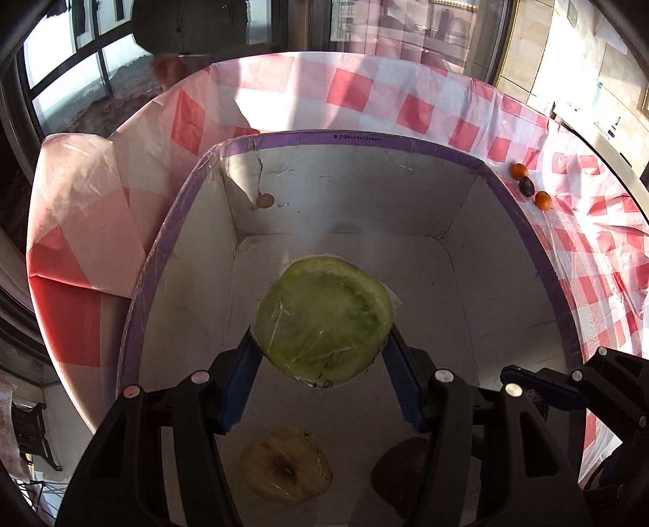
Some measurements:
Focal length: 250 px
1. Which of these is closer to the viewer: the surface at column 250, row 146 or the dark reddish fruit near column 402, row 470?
the dark reddish fruit near column 402, row 470
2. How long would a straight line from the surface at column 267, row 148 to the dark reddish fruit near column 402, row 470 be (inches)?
10.2in
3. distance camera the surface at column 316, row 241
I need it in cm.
26.7cm
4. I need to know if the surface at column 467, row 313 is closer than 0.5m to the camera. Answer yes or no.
yes
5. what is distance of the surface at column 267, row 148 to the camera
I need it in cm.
18.6cm
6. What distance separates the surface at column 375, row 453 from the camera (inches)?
6.3in
